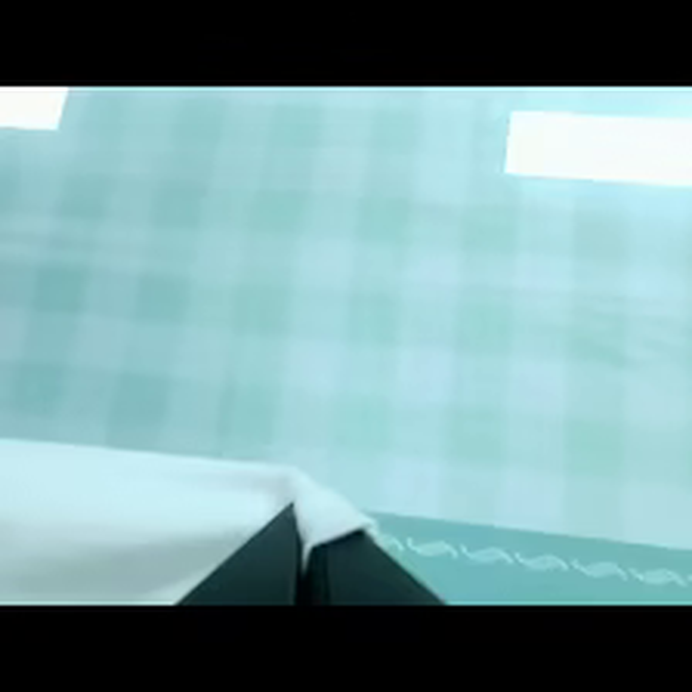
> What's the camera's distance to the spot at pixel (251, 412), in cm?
50.3 cm
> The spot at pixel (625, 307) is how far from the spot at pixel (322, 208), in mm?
232 mm
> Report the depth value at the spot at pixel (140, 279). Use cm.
54.0 cm
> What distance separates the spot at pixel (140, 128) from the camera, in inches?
22.8 in
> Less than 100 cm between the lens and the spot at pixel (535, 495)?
Yep
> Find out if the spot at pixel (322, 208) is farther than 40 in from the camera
Nope
